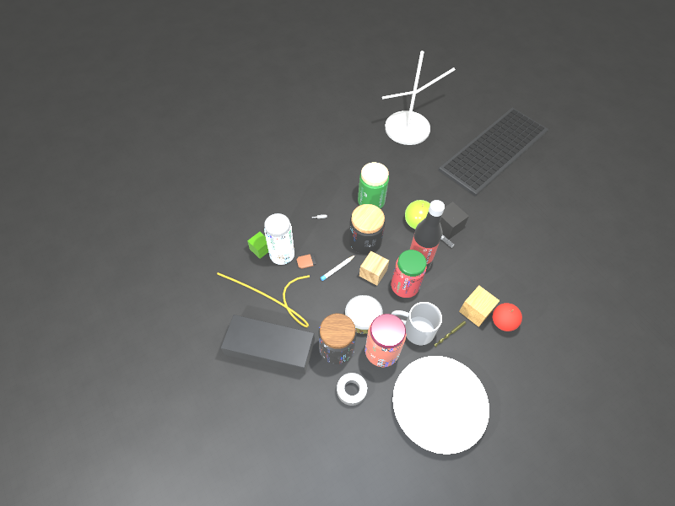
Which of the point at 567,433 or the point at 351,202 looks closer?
the point at 567,433

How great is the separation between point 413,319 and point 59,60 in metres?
1.426

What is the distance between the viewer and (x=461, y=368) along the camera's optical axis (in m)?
0.999

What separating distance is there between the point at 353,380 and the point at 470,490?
30.2 centimetres

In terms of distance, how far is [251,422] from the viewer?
3.122ft

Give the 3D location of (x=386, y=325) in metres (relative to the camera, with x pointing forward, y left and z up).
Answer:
(0.933, -0.099, -0.146)

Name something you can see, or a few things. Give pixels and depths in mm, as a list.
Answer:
- block (452, 220): 1154 mm
- jar (366, 228): 1076 mm

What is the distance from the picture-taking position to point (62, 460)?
908 millimetres

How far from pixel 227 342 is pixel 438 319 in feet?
1.503

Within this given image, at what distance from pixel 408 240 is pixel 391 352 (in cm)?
35.2

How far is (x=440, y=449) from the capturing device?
0.912 meters

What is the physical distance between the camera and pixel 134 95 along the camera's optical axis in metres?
1.454

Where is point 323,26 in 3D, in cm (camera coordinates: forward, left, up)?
(165.9, 5.0, 80.8)

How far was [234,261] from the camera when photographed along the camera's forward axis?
1.148 metres

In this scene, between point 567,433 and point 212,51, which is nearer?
point 567,433

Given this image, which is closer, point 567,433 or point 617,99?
point 567,433

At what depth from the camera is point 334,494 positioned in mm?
885

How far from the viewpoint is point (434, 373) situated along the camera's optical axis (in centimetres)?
100.3
